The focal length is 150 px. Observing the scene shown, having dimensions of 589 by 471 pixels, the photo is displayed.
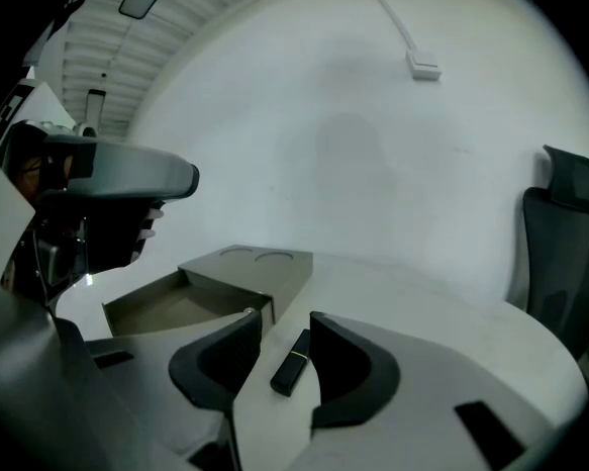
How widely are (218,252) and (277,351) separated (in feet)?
0.948

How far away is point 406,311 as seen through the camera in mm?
200

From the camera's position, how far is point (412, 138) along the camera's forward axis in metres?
0.320

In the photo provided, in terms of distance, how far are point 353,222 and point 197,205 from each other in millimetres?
730

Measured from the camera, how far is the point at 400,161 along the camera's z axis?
0.347 meters

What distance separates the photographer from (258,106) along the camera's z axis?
47.0cm

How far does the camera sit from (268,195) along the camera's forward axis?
52.1 cm

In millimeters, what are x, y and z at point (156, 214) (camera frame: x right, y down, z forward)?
(-118, -18, 101)

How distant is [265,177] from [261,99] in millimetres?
319

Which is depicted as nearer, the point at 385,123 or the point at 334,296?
the point at 334,296

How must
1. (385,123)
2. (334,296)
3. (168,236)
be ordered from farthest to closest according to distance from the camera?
1. (168,236)
2. (385,123)
3. (334,296)

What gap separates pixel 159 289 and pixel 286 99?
657 millimetres

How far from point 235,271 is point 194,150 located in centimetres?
77.1

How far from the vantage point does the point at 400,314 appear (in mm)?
195

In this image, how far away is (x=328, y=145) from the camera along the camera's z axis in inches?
16.24

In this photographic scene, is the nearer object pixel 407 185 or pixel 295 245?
pixel 407 185

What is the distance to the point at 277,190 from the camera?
0.504 meters

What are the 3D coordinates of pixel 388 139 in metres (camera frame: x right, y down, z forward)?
(0.262, -0.261, 0.347)

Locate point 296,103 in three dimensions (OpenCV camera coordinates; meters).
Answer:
(0.013, -0.442, 0.418)

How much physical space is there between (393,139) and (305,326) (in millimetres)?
486

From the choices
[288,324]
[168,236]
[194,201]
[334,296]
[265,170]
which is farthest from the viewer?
[168,236]

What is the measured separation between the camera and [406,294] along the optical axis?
0.801 ft

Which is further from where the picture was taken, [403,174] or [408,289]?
[403,174]
